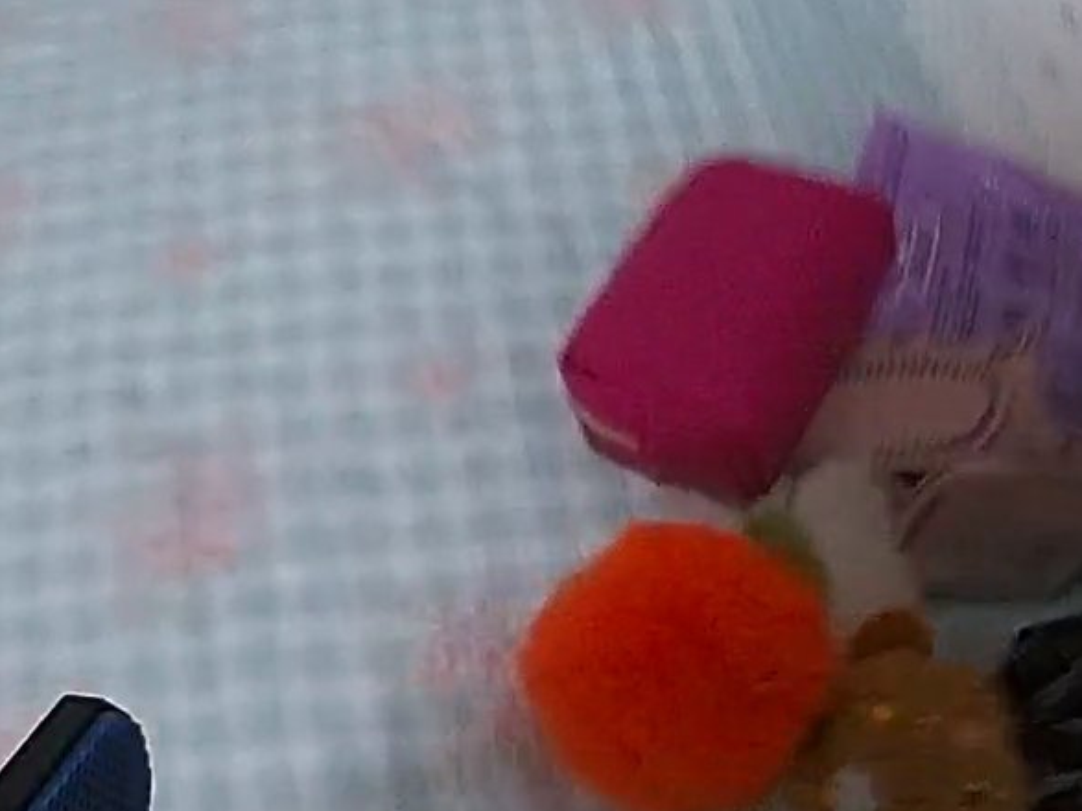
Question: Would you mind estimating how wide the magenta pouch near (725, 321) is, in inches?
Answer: 3.3 in

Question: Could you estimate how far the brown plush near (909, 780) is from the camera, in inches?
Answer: 10.7 in

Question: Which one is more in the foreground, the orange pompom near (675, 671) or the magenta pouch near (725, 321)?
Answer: the orange pompom

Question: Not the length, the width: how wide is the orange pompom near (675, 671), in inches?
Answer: 3.0 in

